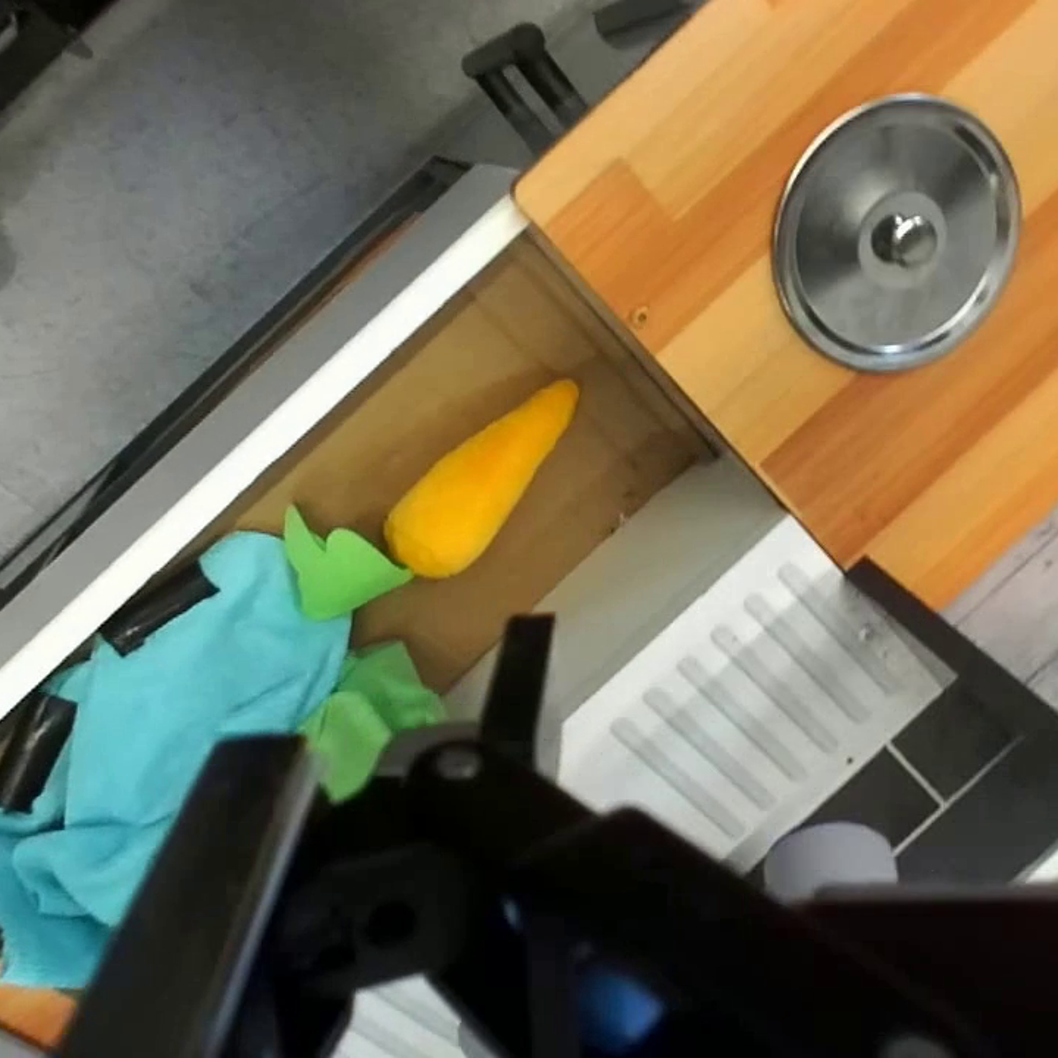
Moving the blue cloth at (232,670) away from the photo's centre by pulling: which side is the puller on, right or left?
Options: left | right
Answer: left
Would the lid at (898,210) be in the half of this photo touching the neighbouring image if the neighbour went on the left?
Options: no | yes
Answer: no
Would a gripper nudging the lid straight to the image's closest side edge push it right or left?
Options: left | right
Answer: right
